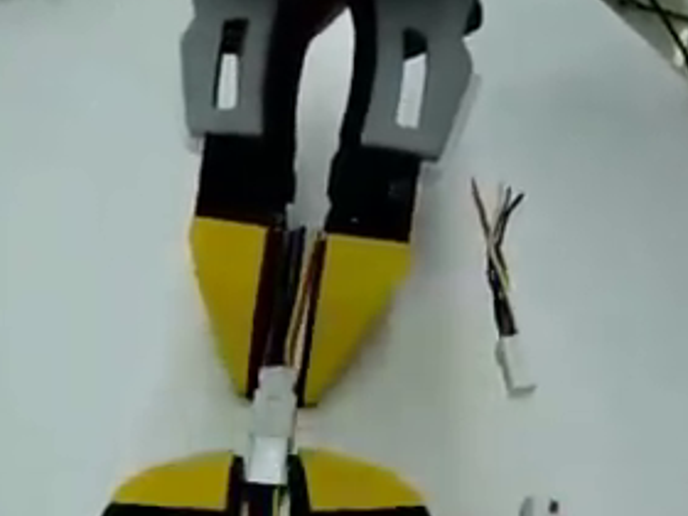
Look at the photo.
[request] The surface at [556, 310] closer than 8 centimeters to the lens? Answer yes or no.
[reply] No
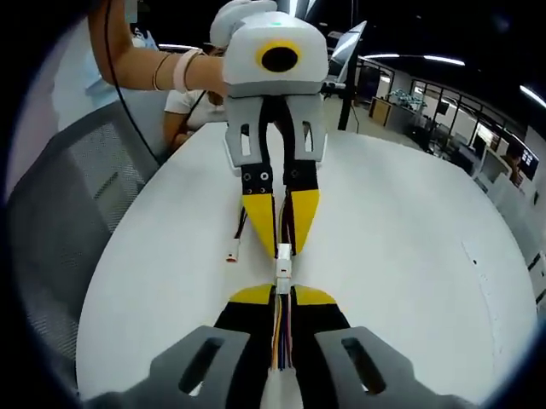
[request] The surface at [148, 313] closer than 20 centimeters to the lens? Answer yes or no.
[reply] Yes
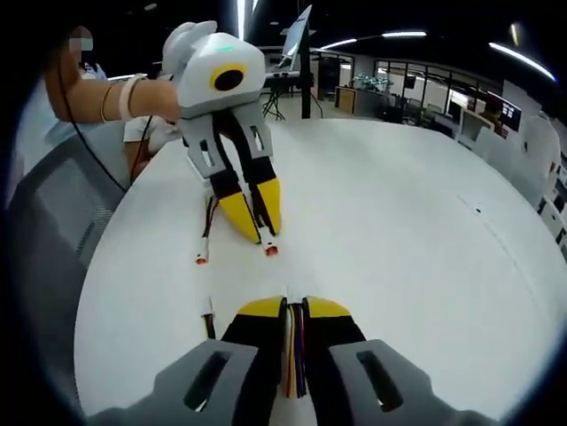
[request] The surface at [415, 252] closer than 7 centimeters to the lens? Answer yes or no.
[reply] No
